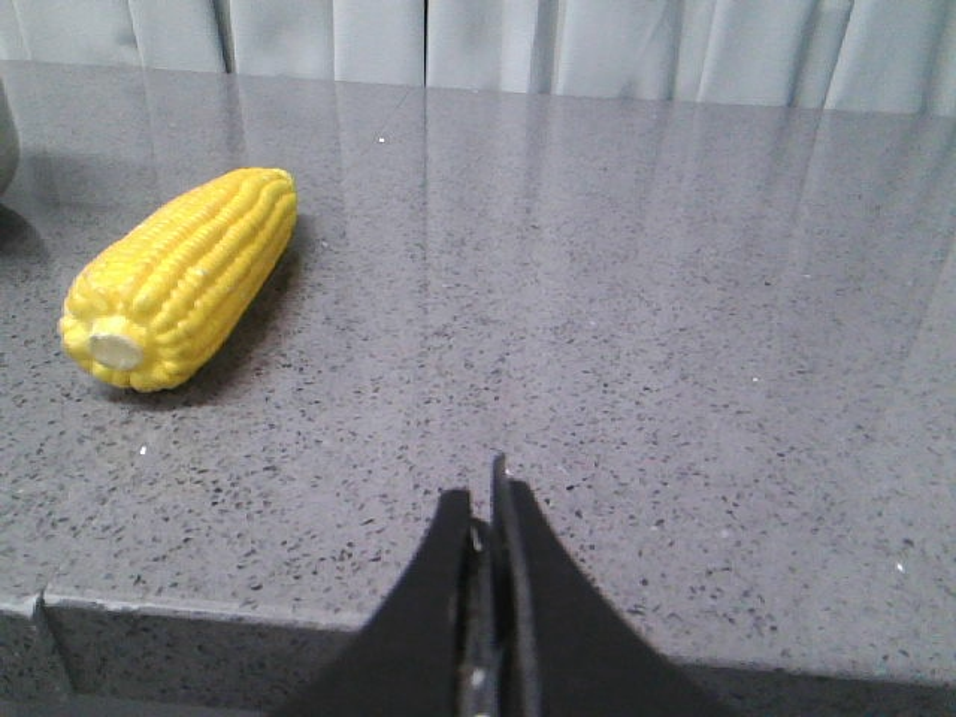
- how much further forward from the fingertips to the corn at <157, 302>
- about 13.1 cm
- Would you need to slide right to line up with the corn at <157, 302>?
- no
